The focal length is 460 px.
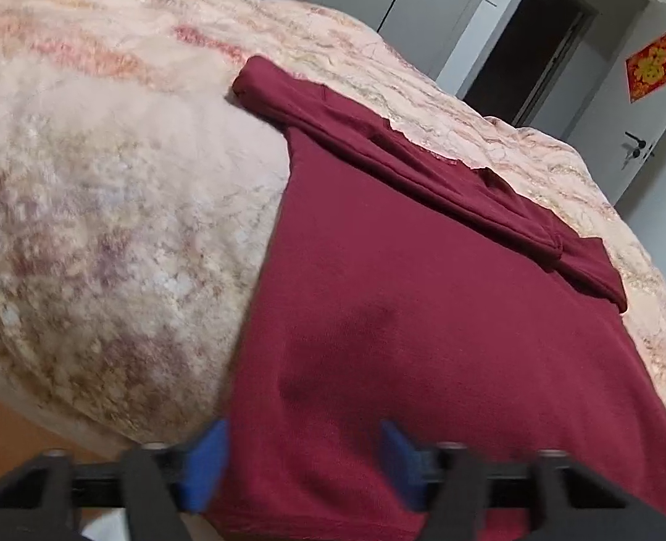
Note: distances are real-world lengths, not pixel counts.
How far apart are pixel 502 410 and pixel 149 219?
222 mm

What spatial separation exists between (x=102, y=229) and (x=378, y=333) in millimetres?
159

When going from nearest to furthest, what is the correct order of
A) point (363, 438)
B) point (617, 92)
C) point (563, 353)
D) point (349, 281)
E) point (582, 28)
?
point (363, 438), point (349, 281), point (563, 353), point (617, 92), point (582, 28)

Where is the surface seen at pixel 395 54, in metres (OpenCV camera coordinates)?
(0.267, -0.893, 1.736)

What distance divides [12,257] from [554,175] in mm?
1318

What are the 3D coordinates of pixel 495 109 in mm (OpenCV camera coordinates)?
(1619, -1626, 4180)

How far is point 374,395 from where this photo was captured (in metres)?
0.219

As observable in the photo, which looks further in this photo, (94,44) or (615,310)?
(615,310)

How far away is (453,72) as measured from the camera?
2806 mm

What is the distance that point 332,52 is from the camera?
1.091 m

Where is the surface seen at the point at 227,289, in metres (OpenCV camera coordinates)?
(-0.055, 0.010, 0.236)

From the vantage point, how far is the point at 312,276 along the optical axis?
0.789ft

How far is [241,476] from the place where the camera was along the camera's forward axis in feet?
0.595

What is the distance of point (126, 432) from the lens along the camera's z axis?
220 mm

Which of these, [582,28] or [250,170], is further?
[582,28]

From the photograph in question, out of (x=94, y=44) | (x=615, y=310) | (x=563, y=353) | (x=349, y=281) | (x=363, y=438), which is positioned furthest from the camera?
(x=615, y=310)

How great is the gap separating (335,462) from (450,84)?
3079mm

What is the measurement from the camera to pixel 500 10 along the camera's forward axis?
2527 millimetres

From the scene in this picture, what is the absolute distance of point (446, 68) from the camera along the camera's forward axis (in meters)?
2.795

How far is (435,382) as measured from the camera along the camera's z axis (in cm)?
22.8

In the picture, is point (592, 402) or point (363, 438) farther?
point (592, 402)

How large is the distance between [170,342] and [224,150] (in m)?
0.144

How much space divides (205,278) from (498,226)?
29.3 centimetres
